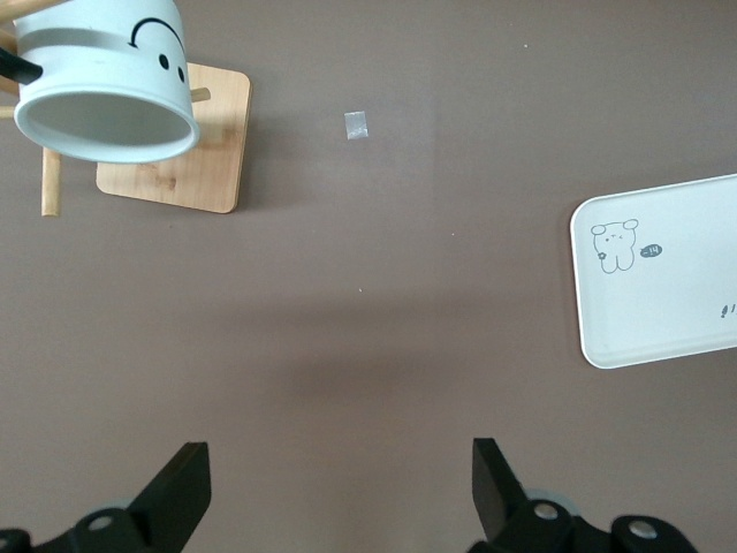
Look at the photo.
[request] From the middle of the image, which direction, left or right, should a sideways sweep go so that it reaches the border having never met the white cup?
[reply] right
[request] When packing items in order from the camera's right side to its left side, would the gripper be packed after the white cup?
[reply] no
